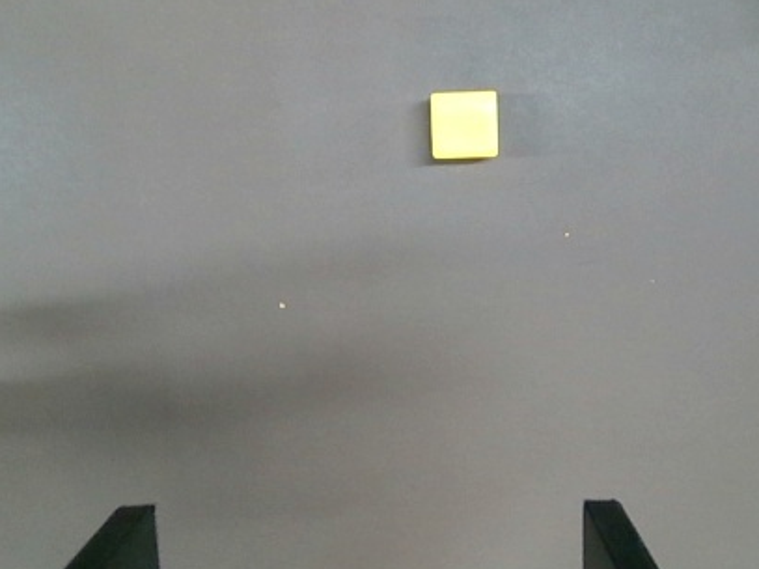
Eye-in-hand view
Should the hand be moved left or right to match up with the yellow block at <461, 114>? right
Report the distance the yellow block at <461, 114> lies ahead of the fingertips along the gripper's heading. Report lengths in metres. 0.397 m forward.
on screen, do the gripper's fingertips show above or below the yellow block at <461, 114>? Below.
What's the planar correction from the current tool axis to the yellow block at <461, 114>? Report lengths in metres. 0.047 m right; 0.119 m up.
